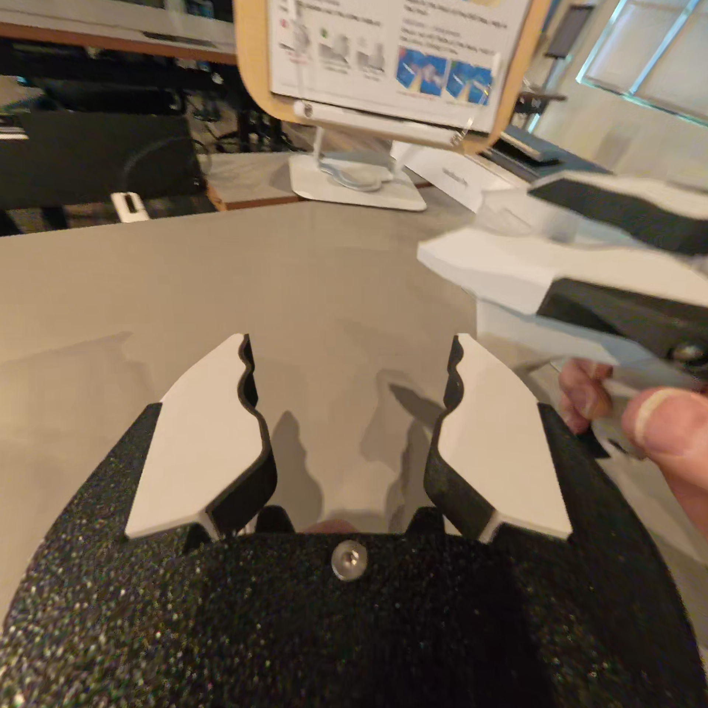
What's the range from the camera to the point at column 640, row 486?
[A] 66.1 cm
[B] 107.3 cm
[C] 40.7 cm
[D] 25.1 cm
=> D
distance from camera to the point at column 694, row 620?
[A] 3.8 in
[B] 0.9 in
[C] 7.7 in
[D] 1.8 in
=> C
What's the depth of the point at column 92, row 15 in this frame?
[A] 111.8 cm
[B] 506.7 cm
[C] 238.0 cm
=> A
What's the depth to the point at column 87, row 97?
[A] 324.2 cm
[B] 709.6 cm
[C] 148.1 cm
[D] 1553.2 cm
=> C
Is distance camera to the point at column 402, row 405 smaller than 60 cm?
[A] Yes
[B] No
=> A
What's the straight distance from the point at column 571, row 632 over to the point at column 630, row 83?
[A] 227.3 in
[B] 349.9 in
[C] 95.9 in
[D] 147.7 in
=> A
